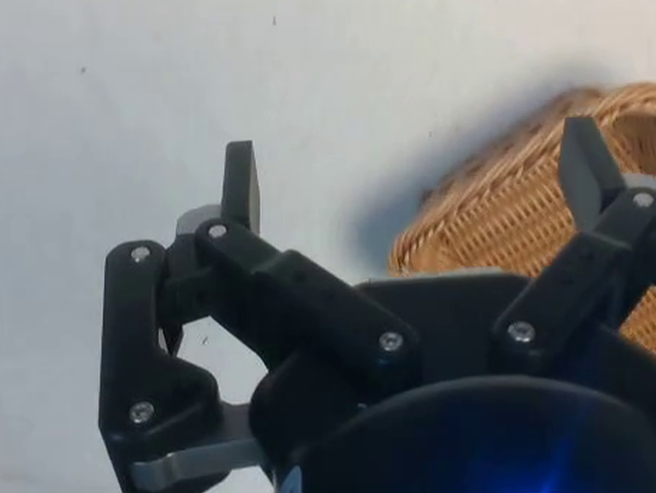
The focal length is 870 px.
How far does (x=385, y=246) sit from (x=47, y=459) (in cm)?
33.7

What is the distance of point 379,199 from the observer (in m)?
0.578

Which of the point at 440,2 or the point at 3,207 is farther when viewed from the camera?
the point at 3,207

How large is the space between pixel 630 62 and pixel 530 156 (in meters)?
0.096

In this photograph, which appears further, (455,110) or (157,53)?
(455,110)

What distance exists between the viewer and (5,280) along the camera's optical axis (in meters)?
0.592

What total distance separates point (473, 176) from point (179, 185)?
186 mm

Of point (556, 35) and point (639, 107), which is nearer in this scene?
point (639, 107)

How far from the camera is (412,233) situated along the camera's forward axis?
0.515 metres

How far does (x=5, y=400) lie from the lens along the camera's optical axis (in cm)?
66.1

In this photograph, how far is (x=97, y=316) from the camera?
2.034 feet

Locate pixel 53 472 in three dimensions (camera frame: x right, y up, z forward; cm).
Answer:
(-22.8, -18.7, 71.4)

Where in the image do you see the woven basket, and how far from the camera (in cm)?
(515, 213), 58.2 cm

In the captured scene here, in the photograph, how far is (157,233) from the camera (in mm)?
579

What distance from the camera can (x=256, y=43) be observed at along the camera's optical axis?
0.505m

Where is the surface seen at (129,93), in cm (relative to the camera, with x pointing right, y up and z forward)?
(-11.8, 9.1, 51.6)

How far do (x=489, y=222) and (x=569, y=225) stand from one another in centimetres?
5.5

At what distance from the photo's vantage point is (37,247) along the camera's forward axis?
0.578 metres
